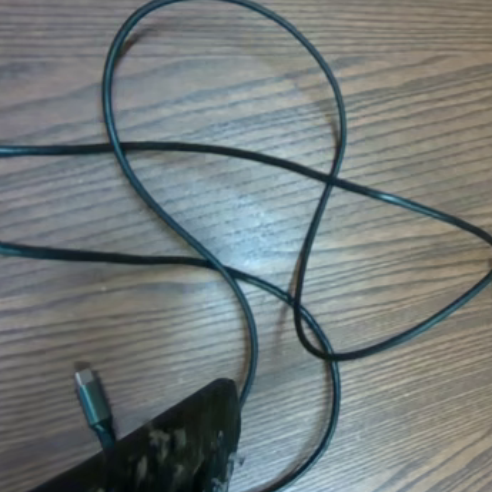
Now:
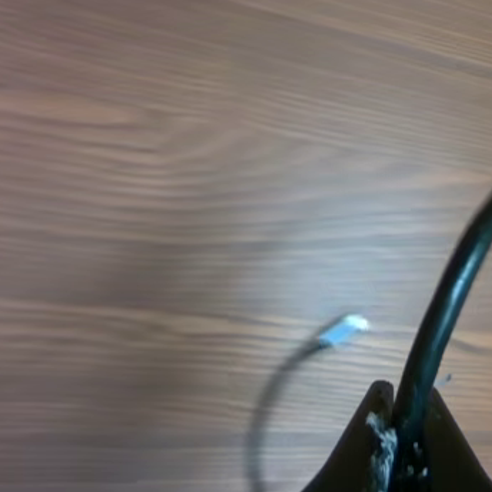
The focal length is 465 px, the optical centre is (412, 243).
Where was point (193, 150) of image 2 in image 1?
out of view
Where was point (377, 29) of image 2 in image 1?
out of view
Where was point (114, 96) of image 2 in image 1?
out of view
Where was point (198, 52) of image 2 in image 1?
out of view
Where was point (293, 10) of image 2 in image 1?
out of view
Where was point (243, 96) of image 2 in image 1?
out of view
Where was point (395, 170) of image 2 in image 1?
out of view
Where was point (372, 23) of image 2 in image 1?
out of view
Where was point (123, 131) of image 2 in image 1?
out of view
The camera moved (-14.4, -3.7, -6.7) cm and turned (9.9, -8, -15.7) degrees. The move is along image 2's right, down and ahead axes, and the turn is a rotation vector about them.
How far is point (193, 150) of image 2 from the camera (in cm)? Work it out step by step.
In image 1: out of view, so can't triangulate
Depth by eye ~ 29.7 cm
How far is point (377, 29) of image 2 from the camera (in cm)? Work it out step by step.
In image 1: out of view, so can't triangulate
Depth by eye ~ 35.0 cm
